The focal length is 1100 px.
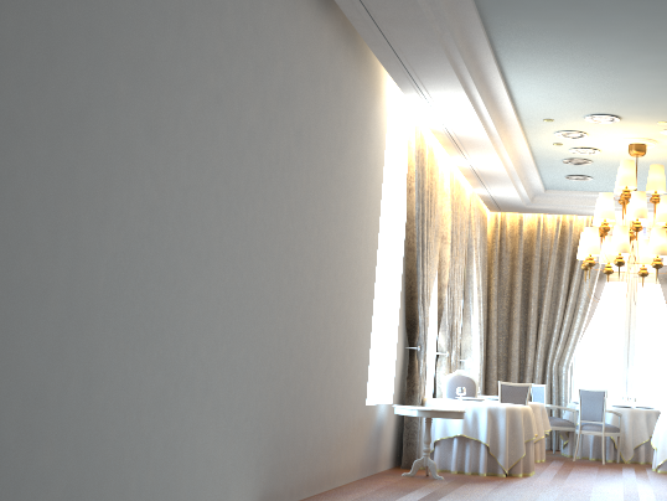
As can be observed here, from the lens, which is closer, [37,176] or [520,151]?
[37,176]

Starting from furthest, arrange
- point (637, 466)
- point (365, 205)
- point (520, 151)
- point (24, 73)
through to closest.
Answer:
1. point (637, 466)
2. point (520, 151)
3. point (365, 205)
4. point (24, 73)

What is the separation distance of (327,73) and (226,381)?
324 centimetres

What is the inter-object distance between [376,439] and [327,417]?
7.16 ft

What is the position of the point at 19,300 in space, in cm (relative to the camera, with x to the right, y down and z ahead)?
(-138, 22, 494)

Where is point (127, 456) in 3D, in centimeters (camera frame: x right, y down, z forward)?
(-112, 112, 608)

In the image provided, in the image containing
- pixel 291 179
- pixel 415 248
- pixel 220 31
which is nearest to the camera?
pixel 220 31

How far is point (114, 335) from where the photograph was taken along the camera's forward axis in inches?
231

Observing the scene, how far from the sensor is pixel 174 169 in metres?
6.49

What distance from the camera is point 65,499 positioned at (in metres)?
5.43

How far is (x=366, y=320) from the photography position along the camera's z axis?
37.5ft

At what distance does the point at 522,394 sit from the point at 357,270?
4935 millimetres

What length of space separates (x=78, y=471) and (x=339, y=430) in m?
5.20

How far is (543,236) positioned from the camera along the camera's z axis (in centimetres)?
1922

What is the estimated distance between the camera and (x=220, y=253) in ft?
23.9

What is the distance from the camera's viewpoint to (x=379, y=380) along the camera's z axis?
42.7 feet

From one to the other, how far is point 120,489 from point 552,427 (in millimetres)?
12010

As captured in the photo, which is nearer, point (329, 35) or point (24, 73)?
point (24, 73)

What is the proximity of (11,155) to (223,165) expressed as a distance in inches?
99.5

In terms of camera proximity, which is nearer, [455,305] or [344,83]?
[344,83]

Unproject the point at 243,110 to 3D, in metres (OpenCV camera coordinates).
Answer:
(-0.61, -0.95, 7.57)

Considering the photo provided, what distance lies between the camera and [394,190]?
1324 cm

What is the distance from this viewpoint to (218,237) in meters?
7.24
